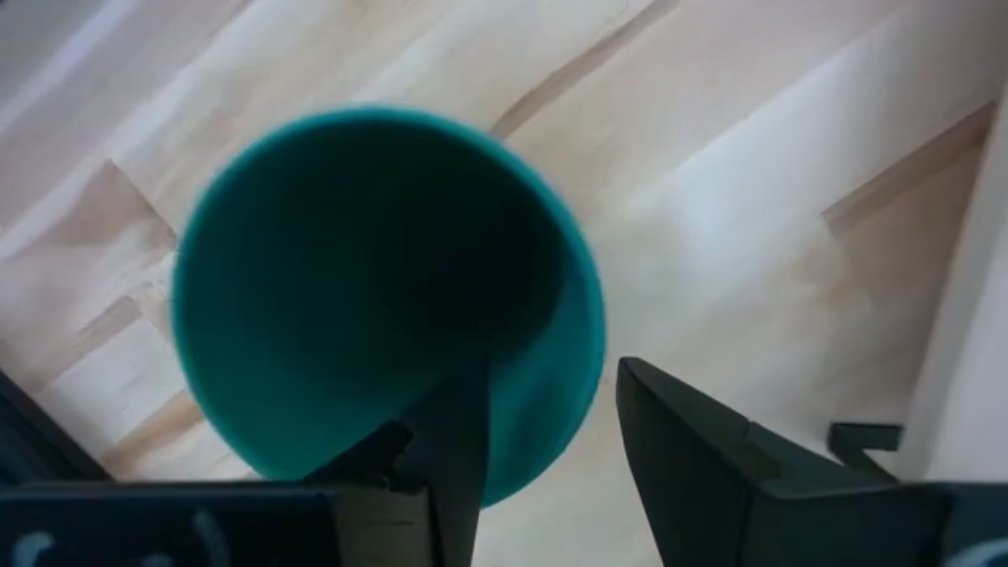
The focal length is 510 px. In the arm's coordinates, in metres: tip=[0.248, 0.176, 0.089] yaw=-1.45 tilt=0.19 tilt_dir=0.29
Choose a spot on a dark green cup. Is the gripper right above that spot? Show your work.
Dark green cup: at (378, 300)
Going straight down, the gripper lands at: (555, 375)
Offset right in the picture ≈ -0.058 m
Offset up in the picture ≈ 0.004 m
Picture right, in the arm's axes = (cos(yaw), sin(yaw)) = (cos(-1.45), sin(-1.45)) = (0.121, -0.993)
Picture up, in the arm's axes = (-sin(yaw), cos(yaw)) = (0.993, 0.121)
Move = offset right × picture right + offset up × picture up = -0.058 × (0.121, -0.993) + 0.004 × (0.993, 0.121) = (-0.003, 0.058) m
Goal = tip + move = (0.248, 0.176) + (-0.003, 0.058) = (0.245, 0.234) m
Distance to move = √((-0.003)² + 0.058²) = 0.058 m
Lined up (within 0.02 m)? 0.058 ≥ 0.02, so no
